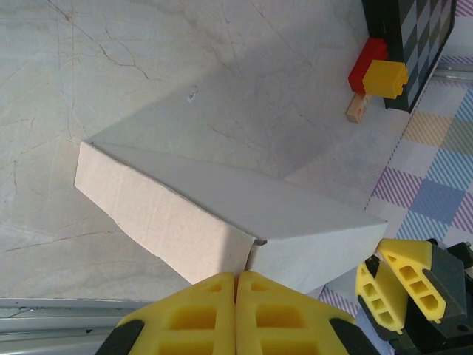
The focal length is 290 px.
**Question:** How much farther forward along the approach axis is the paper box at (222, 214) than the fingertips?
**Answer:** 0.8 in

